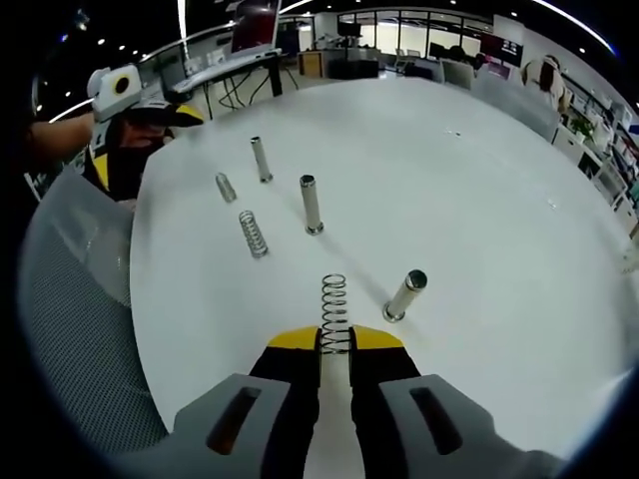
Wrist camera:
The point at (383, 286) is how far from the camera? Round it. Spell it out. sixteen centimetres
What's the distance to the point at (501, 271) from the camera position? Round it. Spell it out. fifteen centimetres
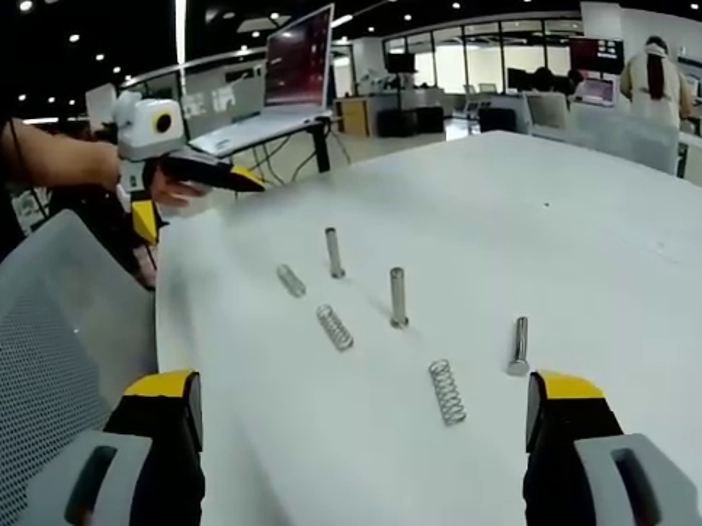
The point at (486, 366) is how far from the camera? Round it. Spell it out. twenty-two centimetres
What's the distance to the point at (252, 103) from the camera position? Round it. Spell it out. four hundred ninety-four centimetres
